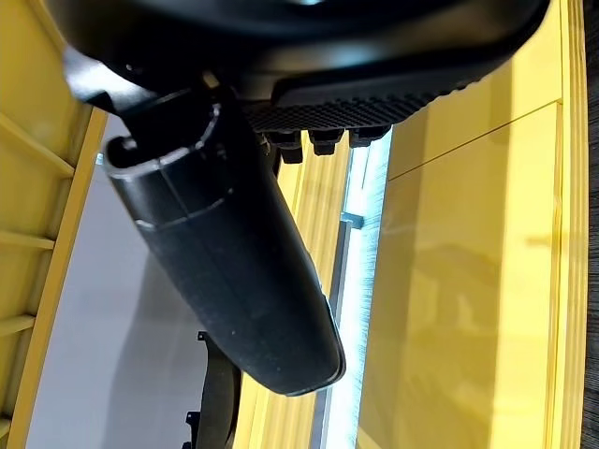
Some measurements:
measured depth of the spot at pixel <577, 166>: 14.5 in
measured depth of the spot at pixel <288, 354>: 3.0 in
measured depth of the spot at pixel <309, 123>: 2.7 in
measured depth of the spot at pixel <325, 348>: 3.3 in
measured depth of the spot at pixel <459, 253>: 19.7 in
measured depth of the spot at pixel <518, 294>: 15.0 in
